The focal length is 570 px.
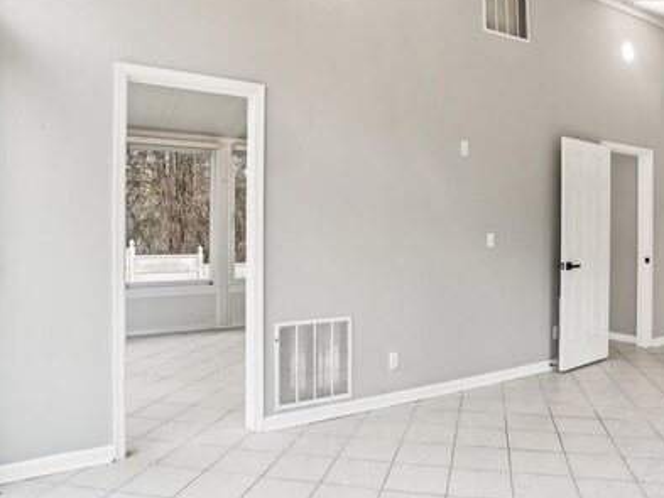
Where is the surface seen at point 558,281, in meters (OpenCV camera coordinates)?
(1.97, 0.28, 4.78)

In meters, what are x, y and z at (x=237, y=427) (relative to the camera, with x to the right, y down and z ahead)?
(-0.57, 1.09, 3.59)

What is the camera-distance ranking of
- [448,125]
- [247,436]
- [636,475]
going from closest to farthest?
1. [636,475]
2. [247,436]
3. [448,125]

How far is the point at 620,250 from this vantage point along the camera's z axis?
585cm

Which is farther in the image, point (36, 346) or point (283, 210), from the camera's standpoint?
point (283, 210)

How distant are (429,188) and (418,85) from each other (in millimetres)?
738

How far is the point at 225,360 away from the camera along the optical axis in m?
5.42

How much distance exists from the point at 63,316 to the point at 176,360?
2544 millimetres

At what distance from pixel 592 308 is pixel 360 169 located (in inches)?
105

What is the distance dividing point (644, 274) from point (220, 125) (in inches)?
191

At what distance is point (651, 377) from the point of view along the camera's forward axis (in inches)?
177

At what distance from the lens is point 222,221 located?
7.05 metres

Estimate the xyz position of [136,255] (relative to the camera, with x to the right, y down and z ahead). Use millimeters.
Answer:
(-2212, 73, 6792)

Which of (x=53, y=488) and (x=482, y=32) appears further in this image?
(x=482, y=32)

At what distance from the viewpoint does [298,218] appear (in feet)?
11.8

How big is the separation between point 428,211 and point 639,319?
3102 mm

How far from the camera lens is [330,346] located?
12.2 ft

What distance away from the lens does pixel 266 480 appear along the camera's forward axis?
2.84 metres

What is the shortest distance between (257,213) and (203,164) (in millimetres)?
3896

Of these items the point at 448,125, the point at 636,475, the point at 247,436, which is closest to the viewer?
the point at 636,475

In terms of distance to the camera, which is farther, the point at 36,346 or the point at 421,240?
the point at 421,240

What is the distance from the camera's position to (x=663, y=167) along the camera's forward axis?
222 inches

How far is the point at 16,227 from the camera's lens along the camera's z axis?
291 centimetres
